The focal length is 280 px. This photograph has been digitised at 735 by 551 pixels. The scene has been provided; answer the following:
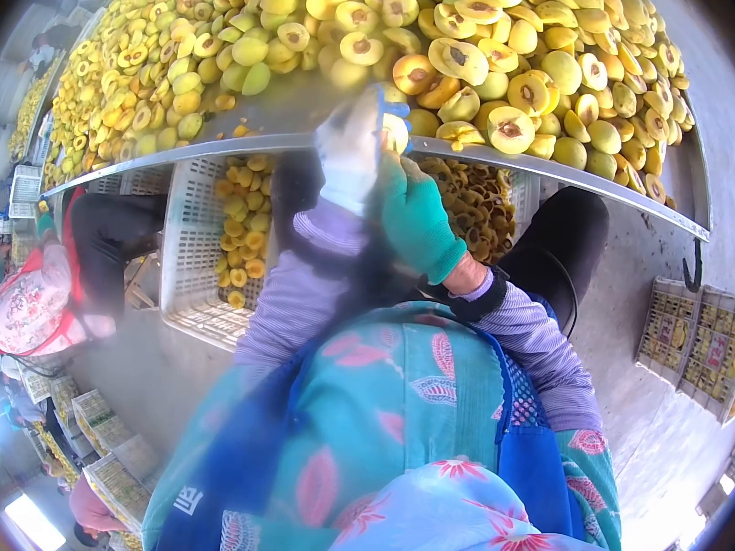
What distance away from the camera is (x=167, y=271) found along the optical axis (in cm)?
61.9

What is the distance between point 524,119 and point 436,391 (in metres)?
0.307

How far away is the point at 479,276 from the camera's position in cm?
24.1

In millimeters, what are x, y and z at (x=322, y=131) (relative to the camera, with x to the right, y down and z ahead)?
(-40, -130, 230)

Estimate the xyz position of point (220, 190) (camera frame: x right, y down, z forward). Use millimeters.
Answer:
(-431, -251, 722)

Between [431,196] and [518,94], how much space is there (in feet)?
0.707

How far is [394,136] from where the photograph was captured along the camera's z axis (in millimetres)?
255

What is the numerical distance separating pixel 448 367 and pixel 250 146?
1.343 ft

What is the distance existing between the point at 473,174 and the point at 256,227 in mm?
602

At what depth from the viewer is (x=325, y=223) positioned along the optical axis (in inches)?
10.18

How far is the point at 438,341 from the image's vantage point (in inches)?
9.76

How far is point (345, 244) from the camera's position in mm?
265

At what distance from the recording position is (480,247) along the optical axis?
533 millimetres

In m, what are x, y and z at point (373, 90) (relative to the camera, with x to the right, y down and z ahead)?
(0.006, -0.164, 0.211)

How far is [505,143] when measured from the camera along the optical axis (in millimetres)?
278

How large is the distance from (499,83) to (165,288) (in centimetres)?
84.5

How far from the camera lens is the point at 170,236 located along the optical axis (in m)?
0.616
